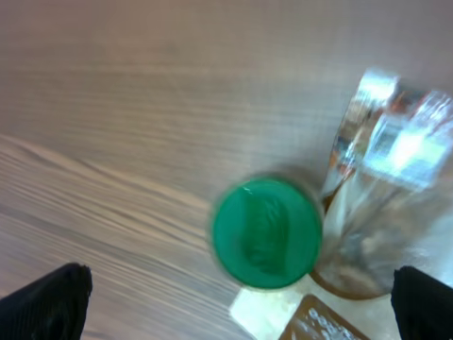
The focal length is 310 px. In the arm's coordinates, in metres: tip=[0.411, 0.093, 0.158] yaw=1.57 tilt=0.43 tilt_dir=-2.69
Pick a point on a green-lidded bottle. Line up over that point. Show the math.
Green-lidded bottle: at (267, 216)
Where the gripper would land: (274, 226)
Error right in the image ≈ -0.004 m
Error up in the image ≈ 0.005 m
Image right, in the arm's axes = (cos(yaw), sin(yaw)) = (cos(1.57), sin(1.57)) = (0.001, 1.000)
Image up, in the arm's axes = (-sin(yaw), cos(yaw)) = (-1.000, 0.001)
Move = error right * image right + error up * image up = -0.004 * (0.001, 1.000) + 0.005 * (-1.000, 0.001) = (-0.005, -0.004) m
New position = tip + move = (0.411, 0.093) + (-0.005, -0.004) = (0.406, 0.089) m
Distance to move = sqrt((-0.005)^2 + (-0.004)^2) = 0.006 m
Already lined up (within 0.02 m)? 0.006 < 0.02, so yes
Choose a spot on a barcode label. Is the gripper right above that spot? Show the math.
Barcode label: at (406, 155)
Where the gripper would land: (274, 226)
Error right in the image ≈ 0.082 m
Error up in the image ≈ 0.040 m
Image right, in the arm's axes = (cos(yaw), sin(yaw)) = (cos(1.57), sin(1.57)) = (0.001, 1.000)
Image up, in the arm's axes = (-sin(yaw), cos(yaw)) = (-1.000, 0.001)
Move = error right * image right + error up * image up = 0.082 * (0.001, 1.000) + 0.040 * (-1.000, 0.001) = (-0.040, 0.082) m
New position = tip + move = (0.411, 0.093) + (-0.040, 0.082) = (0.371, 0.175) m
Distance to move = sqrt((-0.040)^2 + 0.082^2) = 0.091 m
Lined up (within 0.02 m)? 0.091 >= 0.02, so no
